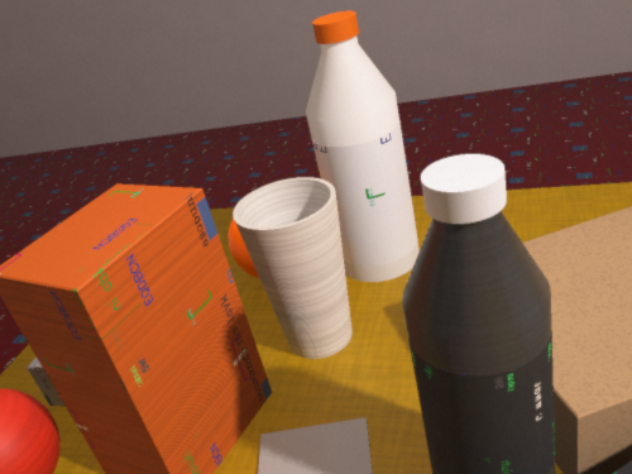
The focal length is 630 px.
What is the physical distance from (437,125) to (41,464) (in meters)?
2.21

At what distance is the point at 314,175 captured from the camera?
7.466 feet

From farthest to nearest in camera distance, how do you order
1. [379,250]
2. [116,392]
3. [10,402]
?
1. [379,250]
2. [10,402]
3. [116,392]

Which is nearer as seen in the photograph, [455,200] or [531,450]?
[455,200]

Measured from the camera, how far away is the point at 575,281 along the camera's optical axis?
36.9 cm

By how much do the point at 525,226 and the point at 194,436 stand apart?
1.054ft

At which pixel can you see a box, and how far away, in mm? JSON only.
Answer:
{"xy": [142, 335], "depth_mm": 313}

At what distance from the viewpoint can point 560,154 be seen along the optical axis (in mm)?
2007

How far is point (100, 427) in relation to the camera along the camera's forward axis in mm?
349

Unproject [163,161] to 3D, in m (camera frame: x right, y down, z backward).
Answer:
(-0.656, -0.326, -2.731)

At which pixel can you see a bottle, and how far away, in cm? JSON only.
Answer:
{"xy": [362, 153], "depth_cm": 44.9}

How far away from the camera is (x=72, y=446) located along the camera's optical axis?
16.41 inches

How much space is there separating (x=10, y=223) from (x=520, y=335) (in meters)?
2.61

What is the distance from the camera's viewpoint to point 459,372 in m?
0.25

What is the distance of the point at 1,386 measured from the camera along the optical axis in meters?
0.49

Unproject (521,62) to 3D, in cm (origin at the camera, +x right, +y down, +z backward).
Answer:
(80.7, -68.5, -252.4)

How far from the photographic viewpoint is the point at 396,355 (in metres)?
0.43

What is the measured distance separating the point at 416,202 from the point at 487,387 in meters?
0.36
